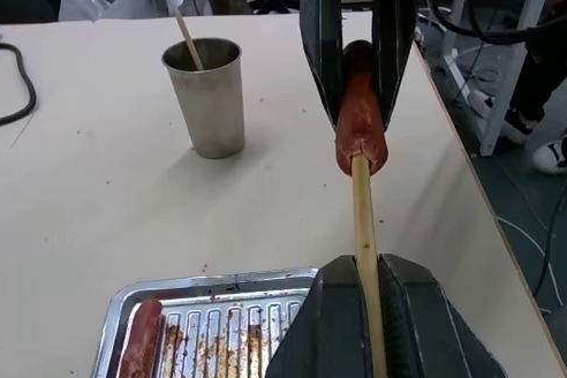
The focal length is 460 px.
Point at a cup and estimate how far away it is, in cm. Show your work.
Pixel: (204, 96)
Endpoints: (200, 38), (206, 157)
Size in pixels = sqrt((206 - 200)^2 + (157 - 38)^2) = 119 px
Actual size ≈ 10.4 cm
Depth = focal length * actual size / size in pixels = 460 * 10.4 / 119 = 40.2 cm
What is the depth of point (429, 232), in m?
0.322
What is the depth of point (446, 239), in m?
0.318
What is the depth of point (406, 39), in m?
0.137
